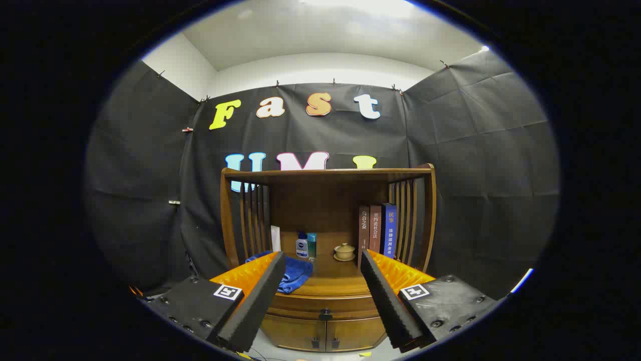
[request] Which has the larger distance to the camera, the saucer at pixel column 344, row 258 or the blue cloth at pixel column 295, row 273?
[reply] The saucer
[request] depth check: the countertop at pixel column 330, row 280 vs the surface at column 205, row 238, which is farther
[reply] The surface at column 205, row 238
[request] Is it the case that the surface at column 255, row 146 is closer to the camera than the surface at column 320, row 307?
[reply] No
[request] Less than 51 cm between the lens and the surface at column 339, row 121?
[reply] No
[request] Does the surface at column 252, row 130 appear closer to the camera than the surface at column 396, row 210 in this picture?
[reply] No
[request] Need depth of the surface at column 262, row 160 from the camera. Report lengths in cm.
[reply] About 108.6 cm
